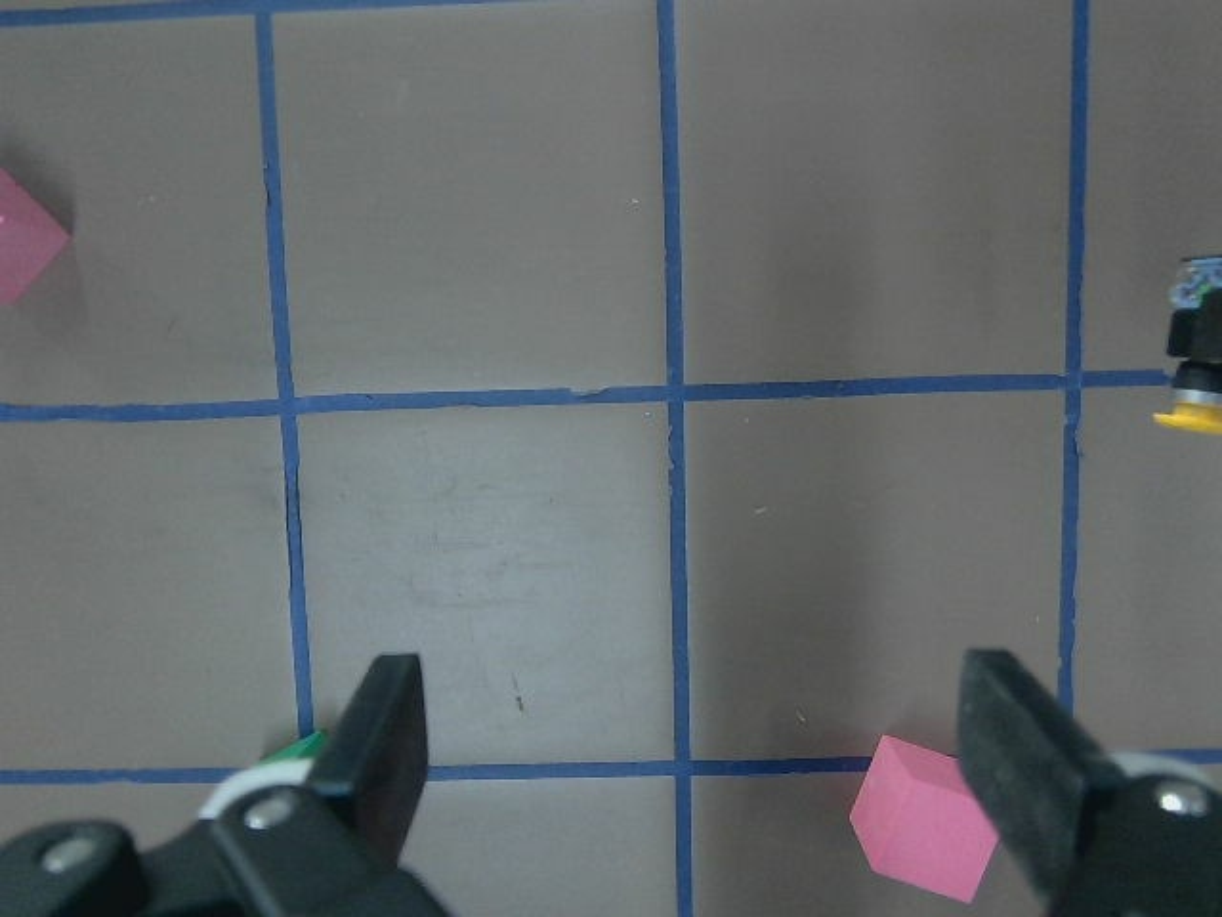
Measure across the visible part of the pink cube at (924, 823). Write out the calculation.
Actual size ≈ 7.8 cm
Edge pixels: (905, 882), (947, 757)
Size in pixels = √((947 - 905)² + (882 - 757)²) = 132 px
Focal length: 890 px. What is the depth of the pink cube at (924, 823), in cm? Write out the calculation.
Distance from the camera = focal length · actual size / size in pixels = 890 · 7.8 / 132 = 52.6 cm
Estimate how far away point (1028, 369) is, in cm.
53.5
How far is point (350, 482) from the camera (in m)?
0.549
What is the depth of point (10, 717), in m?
0.567
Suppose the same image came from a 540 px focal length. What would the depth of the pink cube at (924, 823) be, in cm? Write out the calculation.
Distance from the camera = focal length · actual size / size in pixels = 540 · 7.8 / 132 = 31.9 cm
